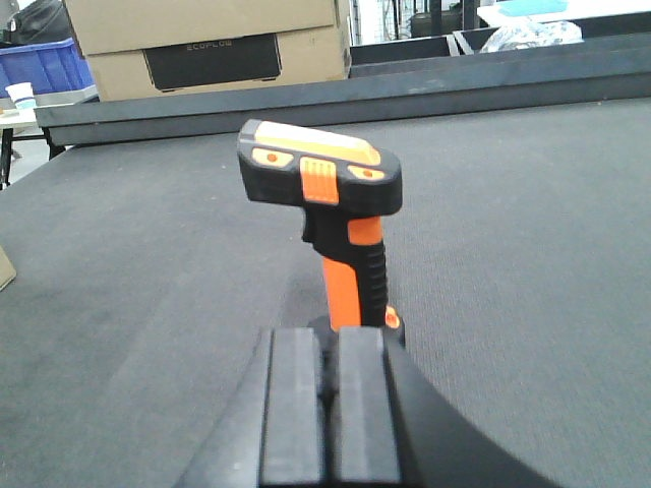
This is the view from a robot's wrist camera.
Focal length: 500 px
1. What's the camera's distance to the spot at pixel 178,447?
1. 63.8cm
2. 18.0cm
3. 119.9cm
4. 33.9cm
4.
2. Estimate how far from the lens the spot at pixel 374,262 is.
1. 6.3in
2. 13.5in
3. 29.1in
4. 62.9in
2.
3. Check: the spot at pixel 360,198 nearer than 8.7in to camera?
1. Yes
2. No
2.
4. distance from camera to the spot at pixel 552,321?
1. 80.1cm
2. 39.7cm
2.
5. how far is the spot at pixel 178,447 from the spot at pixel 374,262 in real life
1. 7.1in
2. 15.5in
1.
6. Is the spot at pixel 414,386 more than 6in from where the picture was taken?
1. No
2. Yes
1.
